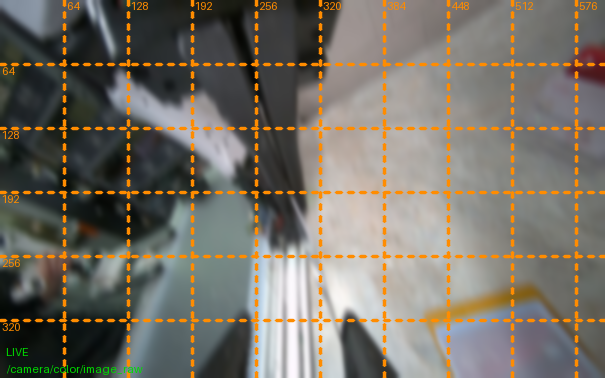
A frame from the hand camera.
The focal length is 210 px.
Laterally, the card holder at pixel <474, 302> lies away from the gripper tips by 7.8 in right.
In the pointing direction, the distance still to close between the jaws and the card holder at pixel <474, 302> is 3.7 in.
